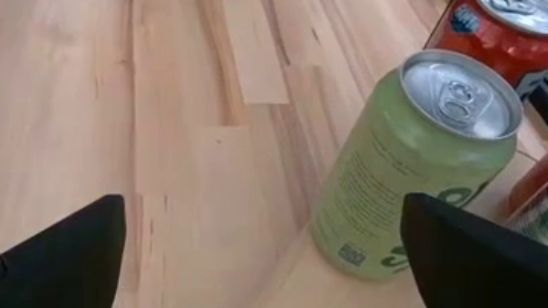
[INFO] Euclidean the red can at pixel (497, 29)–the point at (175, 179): 227 millimeters.
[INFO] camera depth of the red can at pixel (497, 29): 274 millimeters.
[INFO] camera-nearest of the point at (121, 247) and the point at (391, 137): The point at (121, 247).
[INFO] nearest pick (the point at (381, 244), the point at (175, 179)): The point at (381, 244).
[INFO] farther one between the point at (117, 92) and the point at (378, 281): The point at (117, 92).
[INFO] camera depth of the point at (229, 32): 486 millimeters.
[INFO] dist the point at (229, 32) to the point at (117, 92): 138 millimeters.
